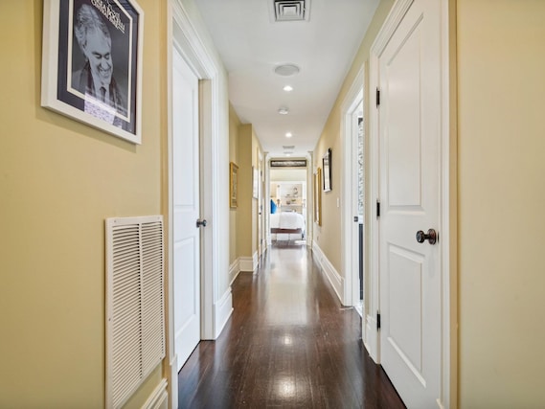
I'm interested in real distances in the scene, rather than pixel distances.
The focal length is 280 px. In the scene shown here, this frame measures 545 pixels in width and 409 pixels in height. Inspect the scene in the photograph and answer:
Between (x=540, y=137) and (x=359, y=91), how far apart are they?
1.85 metres

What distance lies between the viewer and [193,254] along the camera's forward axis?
206 centimetres

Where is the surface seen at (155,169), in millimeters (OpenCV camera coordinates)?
(-542, -165, 1308)

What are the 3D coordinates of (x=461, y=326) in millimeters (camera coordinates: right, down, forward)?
(686, 442, 1017)

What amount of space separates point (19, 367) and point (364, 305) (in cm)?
201

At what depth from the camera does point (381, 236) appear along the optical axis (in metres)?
1.79

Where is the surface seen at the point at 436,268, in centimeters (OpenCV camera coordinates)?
(67, 26, 115)

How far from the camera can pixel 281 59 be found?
8.22 ft

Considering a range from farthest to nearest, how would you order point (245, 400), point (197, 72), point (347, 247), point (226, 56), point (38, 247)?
point (347, 247) → point (226, 56) → point (197, 72) → point (245, 400) → point (38, 247)

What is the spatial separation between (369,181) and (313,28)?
1.19 meters

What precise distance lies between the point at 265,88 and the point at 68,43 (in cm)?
261

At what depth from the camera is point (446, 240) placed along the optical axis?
3.51 feet

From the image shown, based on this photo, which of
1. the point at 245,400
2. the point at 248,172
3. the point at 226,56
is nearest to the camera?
the point at 245,400

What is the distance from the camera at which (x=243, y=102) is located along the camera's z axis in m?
3.62

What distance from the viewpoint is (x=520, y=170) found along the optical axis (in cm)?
75

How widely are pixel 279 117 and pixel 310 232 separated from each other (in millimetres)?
3846

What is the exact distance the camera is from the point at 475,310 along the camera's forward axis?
0.94 m

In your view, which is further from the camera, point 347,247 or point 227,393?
point 347,247

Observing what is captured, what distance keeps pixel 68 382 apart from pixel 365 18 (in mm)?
2448

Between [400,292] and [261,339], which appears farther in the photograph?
[261,339]

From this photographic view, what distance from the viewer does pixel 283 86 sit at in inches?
122

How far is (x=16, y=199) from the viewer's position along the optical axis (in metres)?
0.63

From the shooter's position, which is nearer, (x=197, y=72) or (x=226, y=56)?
(x=197, y=72)
